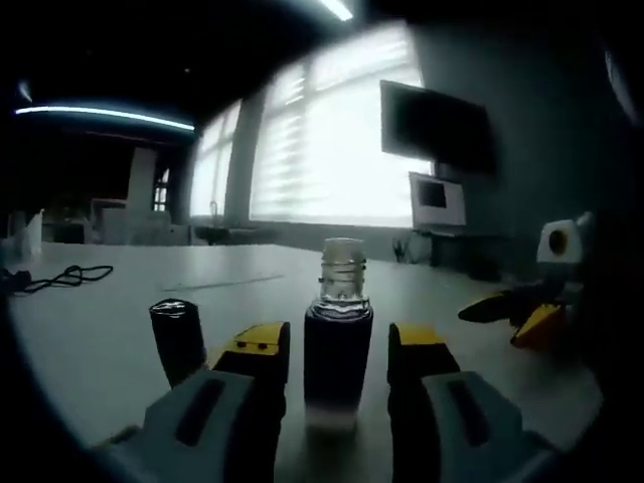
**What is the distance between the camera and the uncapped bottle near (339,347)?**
It's roughly 79 mm from the lens.

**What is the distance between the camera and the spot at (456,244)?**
It's roughly 930 mm from the lens.

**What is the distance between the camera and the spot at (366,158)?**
It's roughly 1339 mm from the lens.

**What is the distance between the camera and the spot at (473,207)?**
It's roughly 890 mm from the lens.

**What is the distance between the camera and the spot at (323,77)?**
It's roughly 1607 mm from the lens.

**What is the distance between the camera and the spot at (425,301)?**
It's roughly 360 mm from the lens.

